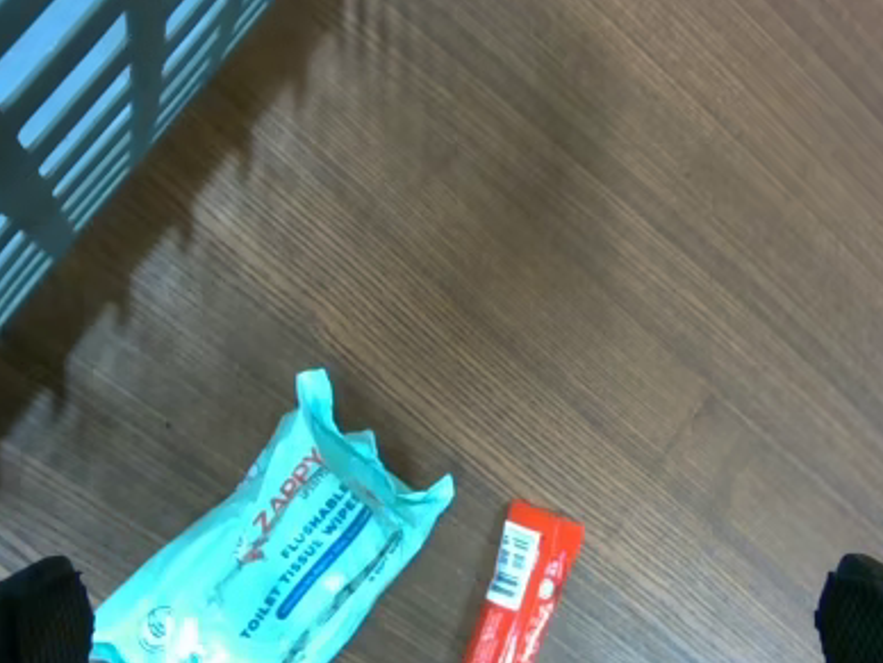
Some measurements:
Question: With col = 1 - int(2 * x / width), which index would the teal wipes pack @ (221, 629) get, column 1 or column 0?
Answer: column 1

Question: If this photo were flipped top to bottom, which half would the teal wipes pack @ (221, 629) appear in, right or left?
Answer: left

